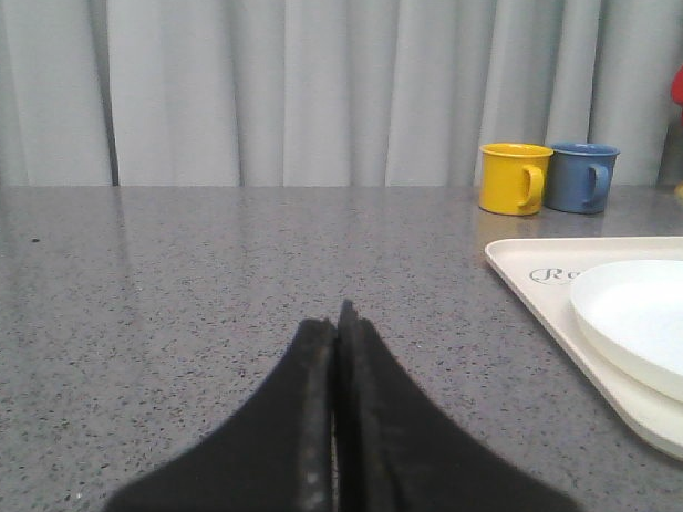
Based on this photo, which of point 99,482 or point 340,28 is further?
point 340,28

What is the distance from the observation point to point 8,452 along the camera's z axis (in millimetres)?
242

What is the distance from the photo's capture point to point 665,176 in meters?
0.747

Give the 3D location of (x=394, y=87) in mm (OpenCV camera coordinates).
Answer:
(66, -210, 672)

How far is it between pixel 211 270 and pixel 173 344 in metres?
0.118

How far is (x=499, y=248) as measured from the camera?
464 mm

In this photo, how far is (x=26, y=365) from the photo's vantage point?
30.7 cm

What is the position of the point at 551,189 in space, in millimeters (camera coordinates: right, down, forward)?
(237, -75, 612)

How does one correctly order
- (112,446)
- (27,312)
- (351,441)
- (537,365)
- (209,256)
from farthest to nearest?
(209,256) → (27,312) → (537,365) → (112,446) → (351,441)

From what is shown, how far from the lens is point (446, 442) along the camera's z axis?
0.073 metres

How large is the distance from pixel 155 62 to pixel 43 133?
16.4 centimetres

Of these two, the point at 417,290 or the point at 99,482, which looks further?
the point at 417,290

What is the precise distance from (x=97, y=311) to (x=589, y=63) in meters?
0.634

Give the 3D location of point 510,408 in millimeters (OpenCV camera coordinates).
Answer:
(84, 76, 275)

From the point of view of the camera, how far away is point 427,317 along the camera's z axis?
0.364 m

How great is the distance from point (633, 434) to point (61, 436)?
264mm

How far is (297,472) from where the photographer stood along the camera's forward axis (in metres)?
0.064

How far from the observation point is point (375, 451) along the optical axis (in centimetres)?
7.2

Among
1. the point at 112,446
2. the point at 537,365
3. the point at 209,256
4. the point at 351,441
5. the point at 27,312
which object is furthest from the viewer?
the point at 209,256

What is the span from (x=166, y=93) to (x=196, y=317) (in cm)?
38.9

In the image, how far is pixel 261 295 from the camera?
1.290ft

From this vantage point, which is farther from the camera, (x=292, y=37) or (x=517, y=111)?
(x=517, y=111)

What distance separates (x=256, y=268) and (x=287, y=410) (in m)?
0.368
